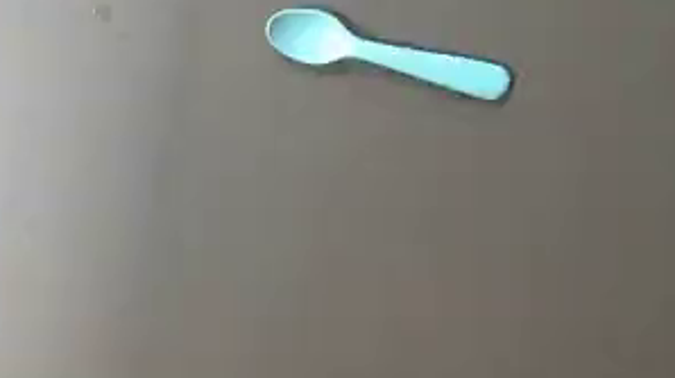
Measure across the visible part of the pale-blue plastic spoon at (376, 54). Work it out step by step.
Real size ≈ 16.2 cm
Edges: (265, 23), (509, 92)
Size in pixels = sqrt((509 - 265)^2 + (92 - 23)^2) = 254 px
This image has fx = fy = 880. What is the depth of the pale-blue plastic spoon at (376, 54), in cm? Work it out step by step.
Distance = focal length * real size / size in pixels = 880 * 16.2 / 254 = 56.1 cm
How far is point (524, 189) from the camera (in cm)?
57.7
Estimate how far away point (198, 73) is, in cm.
56.3
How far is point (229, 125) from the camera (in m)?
0.570
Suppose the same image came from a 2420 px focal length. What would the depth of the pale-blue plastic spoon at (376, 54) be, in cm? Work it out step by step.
Distance = focal length * real size / size in pixels = 2420 * 16.2 / 254 = 154.3 cm
